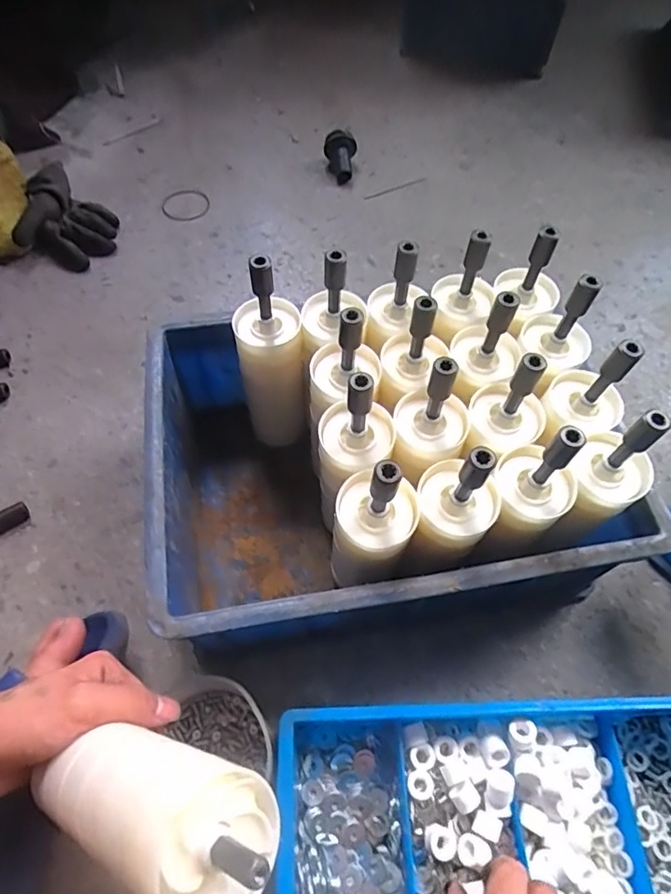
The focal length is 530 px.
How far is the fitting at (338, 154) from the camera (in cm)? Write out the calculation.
Opposite edges: (347, 131), (338, 184)
Real span ≈ 8.7 cm
Span in the image = √((347 − 338)² + (184 − 131)²) = 54 px
Depth = focal length × real span / span in the image = 530 × 8.7 / 54 = 85.4 cm
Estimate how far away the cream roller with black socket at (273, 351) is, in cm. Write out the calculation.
Opposite edges: (260, 255), (277, 447)
Real span ≈ 18.8 cm
Span in the image = √((277 − 260)² + (447 − 255)²) = 193 px
Depth = focal length × real span / span in the image = 530 × 18.8 / 193 = 51.6 cm
